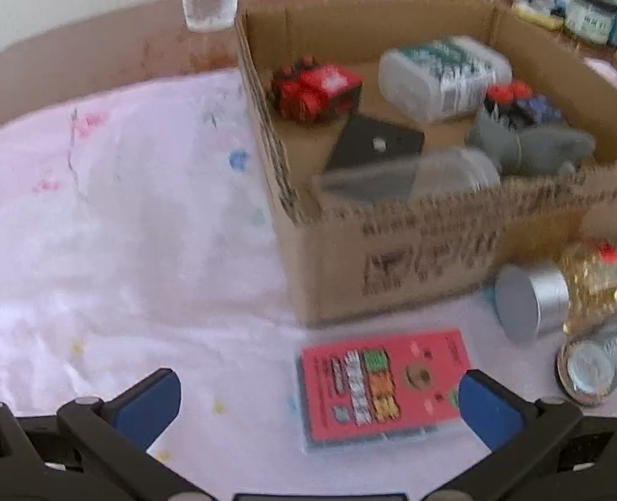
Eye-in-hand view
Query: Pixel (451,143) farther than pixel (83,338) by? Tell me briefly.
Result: 3.2 in, approximately.
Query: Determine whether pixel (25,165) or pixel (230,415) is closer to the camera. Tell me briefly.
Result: Pixel (230,415).
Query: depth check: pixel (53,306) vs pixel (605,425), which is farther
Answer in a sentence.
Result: Pixel (53,306) is the farther one.
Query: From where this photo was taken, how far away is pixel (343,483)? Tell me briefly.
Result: Somewhere near 6.6 in.
